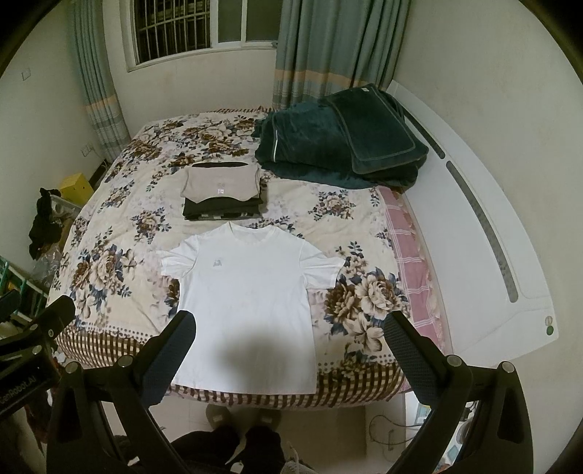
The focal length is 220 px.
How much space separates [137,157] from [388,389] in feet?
5.793

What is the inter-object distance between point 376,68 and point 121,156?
6.243 ft

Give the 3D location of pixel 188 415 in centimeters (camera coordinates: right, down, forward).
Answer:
(-52.5, 89.2, 87.0)

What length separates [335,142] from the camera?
96.3 cm

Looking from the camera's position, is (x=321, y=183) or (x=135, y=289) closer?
(x=135, y=289)

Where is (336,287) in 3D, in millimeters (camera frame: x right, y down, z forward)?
(179, 136, 782)

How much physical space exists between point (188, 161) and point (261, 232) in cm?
62.9

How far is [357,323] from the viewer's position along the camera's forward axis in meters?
0.712

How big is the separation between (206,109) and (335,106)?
116.5 centimetres

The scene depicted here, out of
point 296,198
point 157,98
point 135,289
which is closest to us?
point 135,289

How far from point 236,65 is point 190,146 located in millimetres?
808

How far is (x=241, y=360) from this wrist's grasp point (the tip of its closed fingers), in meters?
0.609

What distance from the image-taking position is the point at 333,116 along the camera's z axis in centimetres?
99.7

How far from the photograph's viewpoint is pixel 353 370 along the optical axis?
2.085 ft

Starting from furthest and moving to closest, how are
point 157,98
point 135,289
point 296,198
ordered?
point 157,98 → point 296,198 → point 135,289

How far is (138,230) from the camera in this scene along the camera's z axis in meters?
0.837

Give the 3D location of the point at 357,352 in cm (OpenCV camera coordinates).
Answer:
(23.9, 34.5, 66.6)

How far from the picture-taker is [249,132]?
1222mm

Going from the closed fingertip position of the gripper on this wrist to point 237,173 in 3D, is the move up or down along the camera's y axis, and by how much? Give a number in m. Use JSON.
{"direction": "up", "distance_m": 0.331}

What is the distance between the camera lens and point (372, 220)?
96.2cm

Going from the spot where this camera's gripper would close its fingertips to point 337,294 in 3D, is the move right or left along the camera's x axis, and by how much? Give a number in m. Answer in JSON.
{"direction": "right", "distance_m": 0.182}

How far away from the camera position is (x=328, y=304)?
74.5cm

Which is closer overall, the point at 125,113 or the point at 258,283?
the point at 258,283

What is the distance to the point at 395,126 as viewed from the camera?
89.3cm

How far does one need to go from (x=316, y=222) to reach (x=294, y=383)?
63.3cm

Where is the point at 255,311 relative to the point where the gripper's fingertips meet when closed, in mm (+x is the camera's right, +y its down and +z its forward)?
(-101, 171, 586)
